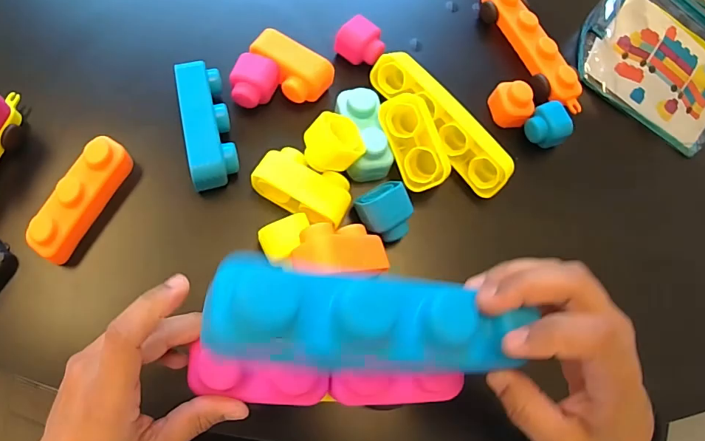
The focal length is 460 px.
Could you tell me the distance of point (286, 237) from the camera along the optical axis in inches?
15.10

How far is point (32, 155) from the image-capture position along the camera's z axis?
414 millimetres

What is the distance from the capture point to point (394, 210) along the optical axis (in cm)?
40.8

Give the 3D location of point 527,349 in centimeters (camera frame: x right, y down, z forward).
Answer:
(8.2, 5.9, 19.4)

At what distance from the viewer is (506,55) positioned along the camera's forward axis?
541 millimetres

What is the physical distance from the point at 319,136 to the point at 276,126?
0.306 feet

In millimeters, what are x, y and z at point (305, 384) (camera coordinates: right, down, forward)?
(-26, 98, 259)

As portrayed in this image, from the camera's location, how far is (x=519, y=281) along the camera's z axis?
0.219 metres

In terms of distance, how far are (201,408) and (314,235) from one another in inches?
6.49

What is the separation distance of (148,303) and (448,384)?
0.625 ft

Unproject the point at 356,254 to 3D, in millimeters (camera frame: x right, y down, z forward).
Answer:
(3, 28, 372)

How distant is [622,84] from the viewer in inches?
20.79

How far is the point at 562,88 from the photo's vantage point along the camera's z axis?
1.636 ft

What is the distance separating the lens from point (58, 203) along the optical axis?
0.355 metres

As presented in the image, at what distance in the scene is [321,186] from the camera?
414mm
